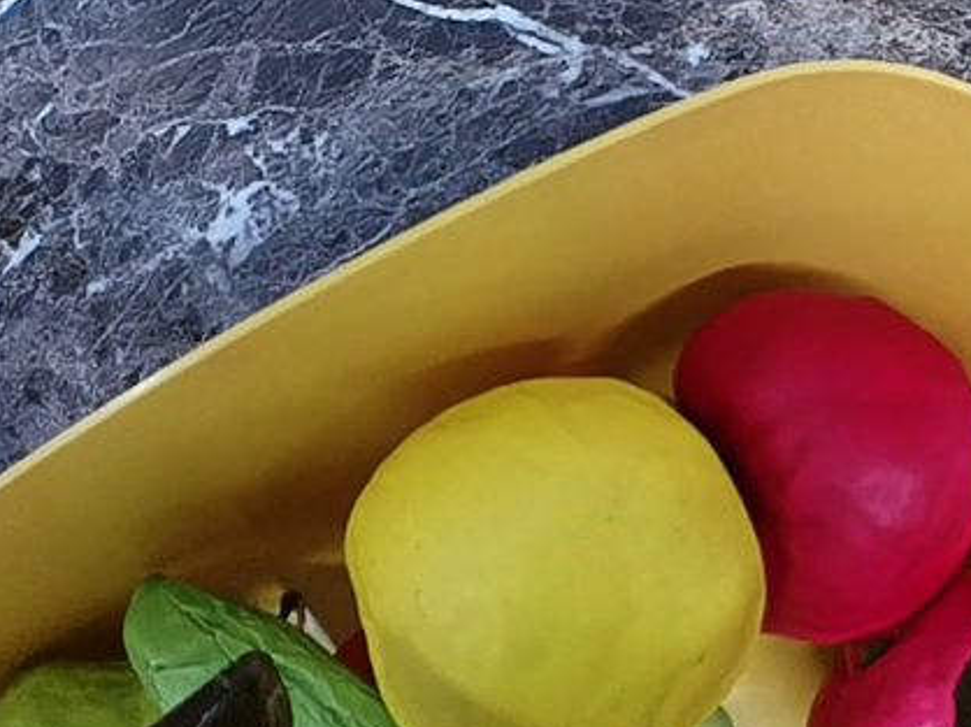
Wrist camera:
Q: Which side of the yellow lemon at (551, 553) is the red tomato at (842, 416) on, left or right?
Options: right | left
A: right
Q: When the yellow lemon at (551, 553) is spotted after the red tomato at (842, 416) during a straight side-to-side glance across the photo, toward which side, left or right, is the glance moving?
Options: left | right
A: left
